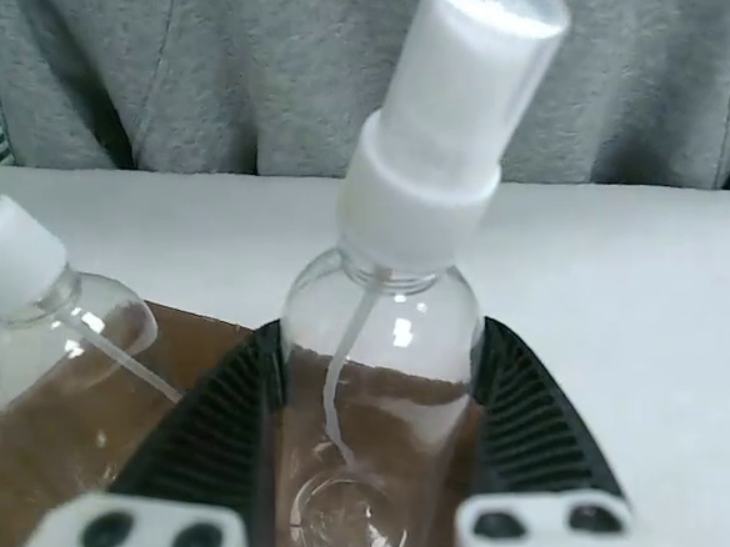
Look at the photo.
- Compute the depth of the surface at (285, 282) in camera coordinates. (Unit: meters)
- Estimated at 0.29 m.
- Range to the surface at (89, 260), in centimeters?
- Somewhere near 31 cm.
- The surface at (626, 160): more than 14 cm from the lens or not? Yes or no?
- Yes.
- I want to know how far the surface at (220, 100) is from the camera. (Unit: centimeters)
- About 33 cm from the camera.
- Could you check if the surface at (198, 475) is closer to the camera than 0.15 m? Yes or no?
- Yes.
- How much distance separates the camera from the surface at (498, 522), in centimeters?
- Depth: 7 cm.
